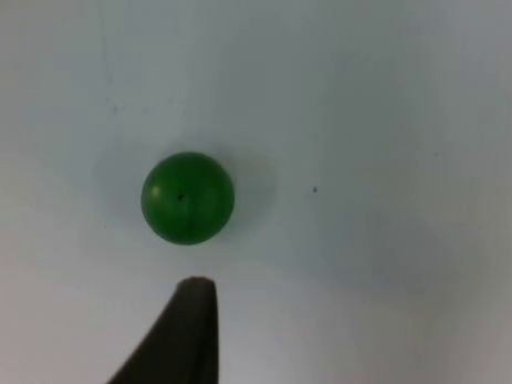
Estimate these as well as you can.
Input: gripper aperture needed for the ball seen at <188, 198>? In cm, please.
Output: around 5 cm
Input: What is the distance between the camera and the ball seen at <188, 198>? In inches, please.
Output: around 12 in
